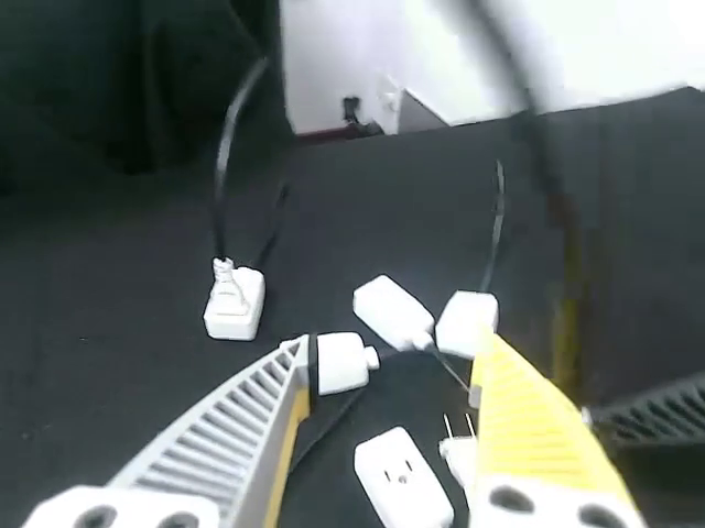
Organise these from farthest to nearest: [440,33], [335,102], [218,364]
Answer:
[335,102]
[440,33]
[218,364]

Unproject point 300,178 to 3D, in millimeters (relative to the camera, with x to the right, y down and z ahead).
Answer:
(-36, -70, 443)

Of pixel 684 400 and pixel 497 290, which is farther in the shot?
pixel 497 290

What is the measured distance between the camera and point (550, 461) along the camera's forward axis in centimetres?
7.8

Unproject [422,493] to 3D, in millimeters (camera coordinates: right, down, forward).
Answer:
(38, 110, 235)

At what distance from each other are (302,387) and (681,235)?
38.6cm

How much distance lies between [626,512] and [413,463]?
7.45 inches

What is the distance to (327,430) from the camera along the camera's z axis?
0.27 meters

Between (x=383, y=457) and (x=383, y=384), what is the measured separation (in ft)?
0.18

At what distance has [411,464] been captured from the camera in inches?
9.60

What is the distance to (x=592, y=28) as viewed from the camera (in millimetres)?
712

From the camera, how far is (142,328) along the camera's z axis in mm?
325

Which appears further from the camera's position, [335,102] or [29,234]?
[335,102]

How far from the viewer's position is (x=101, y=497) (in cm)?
7.1

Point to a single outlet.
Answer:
(403,474)

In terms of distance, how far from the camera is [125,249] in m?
0.38

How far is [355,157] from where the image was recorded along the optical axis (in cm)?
46.6

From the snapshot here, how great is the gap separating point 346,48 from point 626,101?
0.94 metres
